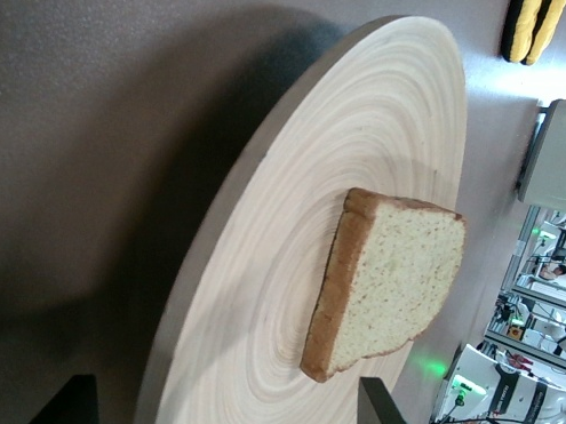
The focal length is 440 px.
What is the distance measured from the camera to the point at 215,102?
17.3 cm

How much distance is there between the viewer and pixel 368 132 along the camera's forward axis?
0.237m

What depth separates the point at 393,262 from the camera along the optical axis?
286 millimetres

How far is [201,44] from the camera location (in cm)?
15.8

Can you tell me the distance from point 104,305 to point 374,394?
9.6 cm

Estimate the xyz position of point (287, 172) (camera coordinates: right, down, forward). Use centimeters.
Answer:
(0.2, -1.6, 17.6)

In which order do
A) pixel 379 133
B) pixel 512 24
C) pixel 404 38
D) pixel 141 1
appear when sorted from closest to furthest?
pixel 141 1 → pixel 404 38 → pixel 379 133 → pixel 512 24

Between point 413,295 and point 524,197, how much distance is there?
2.942ft

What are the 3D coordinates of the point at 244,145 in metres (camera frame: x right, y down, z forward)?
(-0.017, -0.029, 0.195)

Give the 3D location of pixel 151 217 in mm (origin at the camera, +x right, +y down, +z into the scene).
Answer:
(-48, 2, 161)

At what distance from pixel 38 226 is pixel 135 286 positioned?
4.7 centimetres

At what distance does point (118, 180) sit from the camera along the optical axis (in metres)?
0.144

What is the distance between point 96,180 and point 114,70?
0.034m

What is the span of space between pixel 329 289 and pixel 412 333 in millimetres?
115

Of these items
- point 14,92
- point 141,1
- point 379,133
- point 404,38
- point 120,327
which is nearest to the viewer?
point 14,92

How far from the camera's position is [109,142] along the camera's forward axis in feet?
0.451

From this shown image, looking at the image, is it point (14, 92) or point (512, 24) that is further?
point (512, 24)

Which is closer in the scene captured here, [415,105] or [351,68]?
[351,68]

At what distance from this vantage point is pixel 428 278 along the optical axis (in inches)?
12.99

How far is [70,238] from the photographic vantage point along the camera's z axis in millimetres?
134

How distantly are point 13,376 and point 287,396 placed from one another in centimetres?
17.7

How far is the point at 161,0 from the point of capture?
5.50 inches
